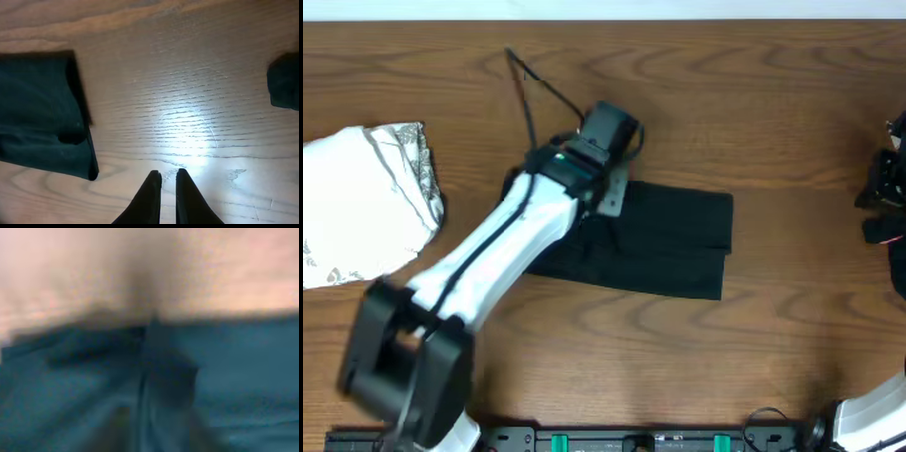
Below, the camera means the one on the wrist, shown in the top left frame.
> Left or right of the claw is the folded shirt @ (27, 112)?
Left.
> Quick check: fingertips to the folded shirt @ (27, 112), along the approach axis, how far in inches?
7 inches.
